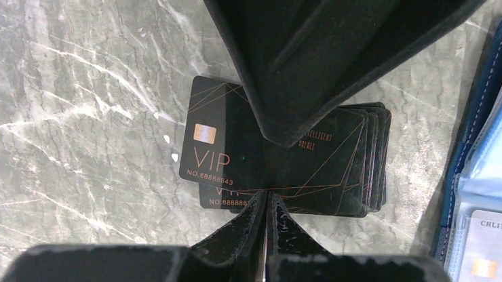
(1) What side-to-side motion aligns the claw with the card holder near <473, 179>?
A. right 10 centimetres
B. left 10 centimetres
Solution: A.
